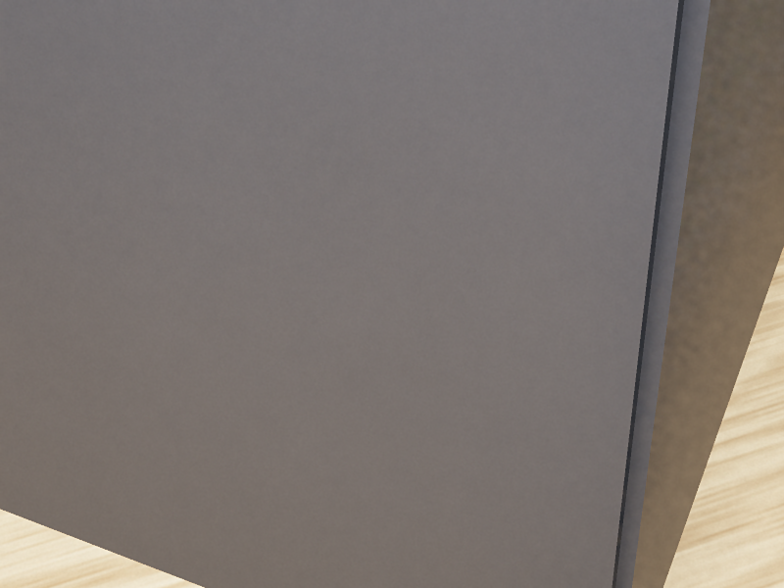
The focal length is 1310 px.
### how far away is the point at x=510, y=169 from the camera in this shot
20.7 centimetres.

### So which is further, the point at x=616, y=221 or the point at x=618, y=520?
The point at x=618, y=520.

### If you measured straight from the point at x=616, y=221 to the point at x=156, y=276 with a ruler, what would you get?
10.5 centimetres.

